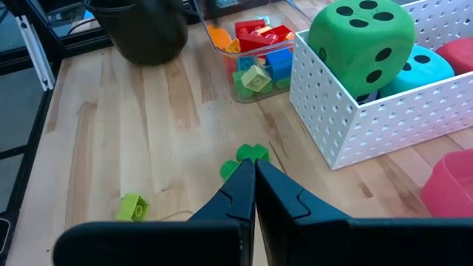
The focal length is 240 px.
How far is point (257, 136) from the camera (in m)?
0.366
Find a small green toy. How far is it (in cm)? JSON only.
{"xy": [134, 204], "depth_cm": 28.6}
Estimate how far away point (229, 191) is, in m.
0.073
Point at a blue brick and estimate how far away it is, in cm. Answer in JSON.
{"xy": [278, 58], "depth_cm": 36.8}
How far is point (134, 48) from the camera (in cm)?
45.6
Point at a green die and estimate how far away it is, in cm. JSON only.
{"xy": [362, 32], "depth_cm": 22.1}
